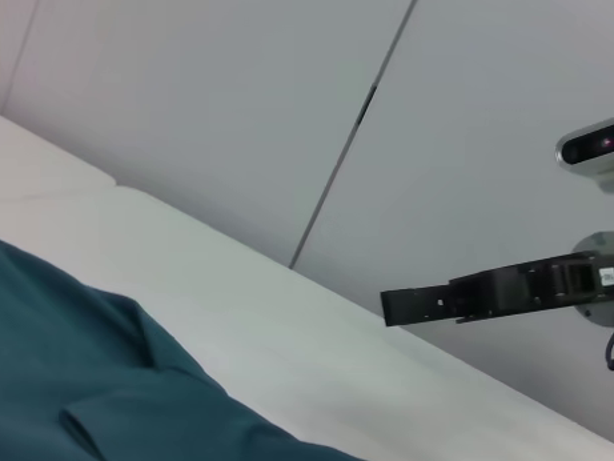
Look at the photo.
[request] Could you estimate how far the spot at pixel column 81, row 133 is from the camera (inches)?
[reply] about 36.1 in
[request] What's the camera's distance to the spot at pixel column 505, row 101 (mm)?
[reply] about 789 mm
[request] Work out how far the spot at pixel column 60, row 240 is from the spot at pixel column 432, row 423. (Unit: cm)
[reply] about 32.5 cm
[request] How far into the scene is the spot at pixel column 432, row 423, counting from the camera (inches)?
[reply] about 24.7 in
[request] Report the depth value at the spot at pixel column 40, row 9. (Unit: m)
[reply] about 0.906 m
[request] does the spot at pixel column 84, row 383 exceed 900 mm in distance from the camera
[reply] no
